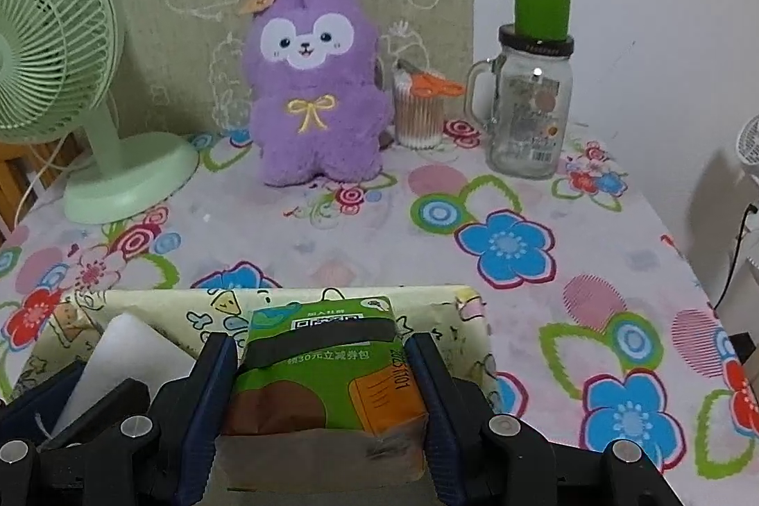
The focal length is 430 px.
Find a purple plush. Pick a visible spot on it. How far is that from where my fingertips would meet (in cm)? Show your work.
Where the fingertips would meet: pixel (322, 353), depth ≈ 12.9 cm
Purple plush: pixel (320, 115), depth ≈ 37.6 cm
Forward = object depth − fingertip depth = 37.6 − 12.9 = 24.7 cm
Right of the fingertips ≈ 0.0 cm
Down from the fingertips ≈ -14.4 cm
Distance = √(forward² + right² + down²) = √(24.7² + 0.0² + (-14.4)²) = 28.6 cm
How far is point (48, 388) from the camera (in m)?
0.124
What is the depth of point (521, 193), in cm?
36.9
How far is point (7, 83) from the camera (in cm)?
26.5
